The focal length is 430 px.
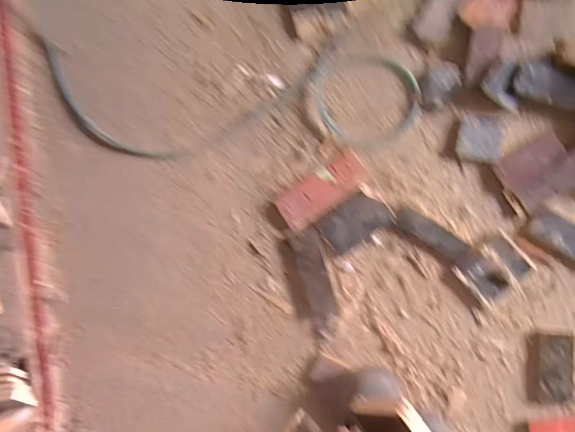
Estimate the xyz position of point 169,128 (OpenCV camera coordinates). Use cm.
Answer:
(-26.3, -19.5, 95.2)

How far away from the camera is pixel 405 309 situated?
933 millimetres

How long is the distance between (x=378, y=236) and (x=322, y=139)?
23.7cm

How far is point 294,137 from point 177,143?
10.31 inches

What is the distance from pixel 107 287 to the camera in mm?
942

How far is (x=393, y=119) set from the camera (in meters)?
0.91

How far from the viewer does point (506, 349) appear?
2.991 ft

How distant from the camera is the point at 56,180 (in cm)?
95.1

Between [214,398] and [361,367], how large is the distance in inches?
13.30

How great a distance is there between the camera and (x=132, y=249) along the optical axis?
0.94 m

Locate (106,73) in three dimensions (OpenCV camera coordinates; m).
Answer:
(-0.405, -0.317, 0.947)

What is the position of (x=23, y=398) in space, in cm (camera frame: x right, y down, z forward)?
(-55.3, 38.2, 87.9)

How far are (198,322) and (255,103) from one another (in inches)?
19.56

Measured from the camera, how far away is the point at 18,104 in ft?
3.09

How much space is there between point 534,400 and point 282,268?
1.916 feet

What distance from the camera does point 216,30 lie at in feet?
3.07

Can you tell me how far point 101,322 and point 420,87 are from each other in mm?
853

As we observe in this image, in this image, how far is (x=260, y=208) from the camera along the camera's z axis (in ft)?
3.08
